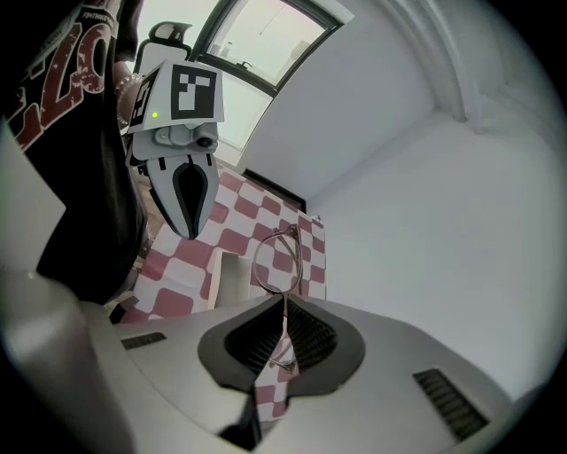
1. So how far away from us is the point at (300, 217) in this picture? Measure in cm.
around 60.9 centimetres
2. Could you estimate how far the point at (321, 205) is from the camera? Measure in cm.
around 163.9 centimetres
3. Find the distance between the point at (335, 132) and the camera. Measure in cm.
around 106.6 centimetres
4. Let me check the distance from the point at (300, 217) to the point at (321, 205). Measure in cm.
around 112.3 centimetres
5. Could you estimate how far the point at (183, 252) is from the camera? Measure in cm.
around 28.6 centimetres
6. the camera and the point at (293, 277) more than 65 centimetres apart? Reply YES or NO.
NO
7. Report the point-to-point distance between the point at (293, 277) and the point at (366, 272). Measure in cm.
around 73.6 centimetres
